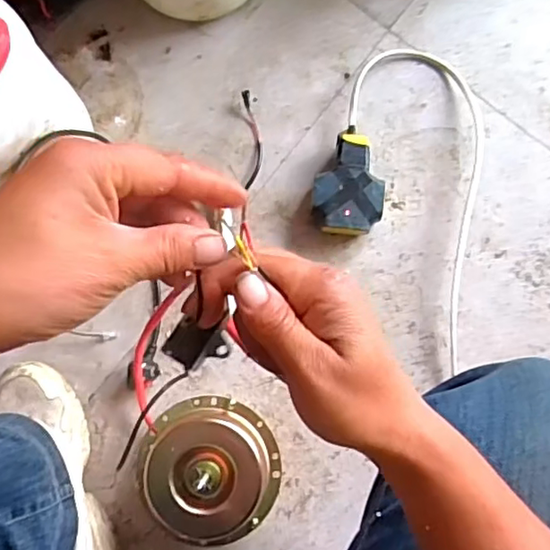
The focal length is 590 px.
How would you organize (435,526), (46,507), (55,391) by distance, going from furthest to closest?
1. (55,391)
2. (46,507)
3. (435,526)

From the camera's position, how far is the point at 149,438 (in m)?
0.618

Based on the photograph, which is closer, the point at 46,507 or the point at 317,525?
the point at 46,507

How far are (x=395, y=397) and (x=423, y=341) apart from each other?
42.5cm

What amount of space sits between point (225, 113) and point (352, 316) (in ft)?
1.668

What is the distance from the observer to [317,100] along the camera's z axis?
715 millimetres

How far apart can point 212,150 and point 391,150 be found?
21.2cm

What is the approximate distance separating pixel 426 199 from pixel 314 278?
46.7 cm

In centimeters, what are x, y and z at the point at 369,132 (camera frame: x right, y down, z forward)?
(11.4, -17.2, 71.3)

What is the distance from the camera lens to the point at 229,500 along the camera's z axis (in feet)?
1.880

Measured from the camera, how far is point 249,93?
2.334ft

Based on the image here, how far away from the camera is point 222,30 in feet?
2.398

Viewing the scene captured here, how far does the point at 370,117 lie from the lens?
71.6cm

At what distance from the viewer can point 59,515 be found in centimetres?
52.3

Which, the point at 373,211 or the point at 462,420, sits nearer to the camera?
the point at 462,420

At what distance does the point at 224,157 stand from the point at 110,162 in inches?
19.05

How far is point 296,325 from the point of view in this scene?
0.259 meters

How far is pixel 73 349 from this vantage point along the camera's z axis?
2.197 feet

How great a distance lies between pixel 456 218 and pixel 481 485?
0.465 metres

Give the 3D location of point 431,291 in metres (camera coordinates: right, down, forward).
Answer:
(0.180, 0.019, 0.682)

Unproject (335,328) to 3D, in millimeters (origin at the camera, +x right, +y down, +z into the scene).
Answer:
(26, 23, 259)

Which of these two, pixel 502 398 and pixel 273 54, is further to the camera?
pixel 273 54

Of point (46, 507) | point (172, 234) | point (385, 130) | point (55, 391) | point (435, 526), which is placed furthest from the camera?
point (385, 130)
